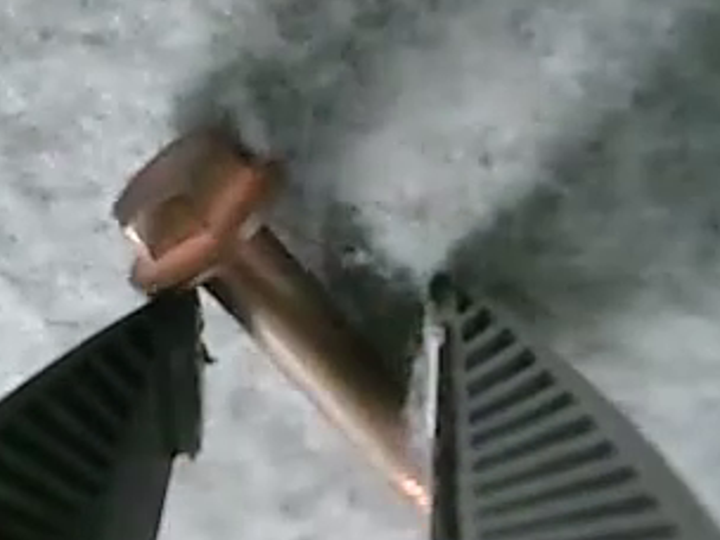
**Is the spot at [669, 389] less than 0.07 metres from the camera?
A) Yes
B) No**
B) No

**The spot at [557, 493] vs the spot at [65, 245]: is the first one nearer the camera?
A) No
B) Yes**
B) Yes

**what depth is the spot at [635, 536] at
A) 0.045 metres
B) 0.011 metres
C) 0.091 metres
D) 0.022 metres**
C) 0.091 metres

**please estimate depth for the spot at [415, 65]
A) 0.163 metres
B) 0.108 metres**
B) 0.108 metres

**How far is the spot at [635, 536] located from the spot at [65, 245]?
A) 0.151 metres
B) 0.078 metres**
B) 0.078 metres

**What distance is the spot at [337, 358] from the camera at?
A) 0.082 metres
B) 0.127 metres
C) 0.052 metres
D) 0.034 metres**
B) 0.127 metres

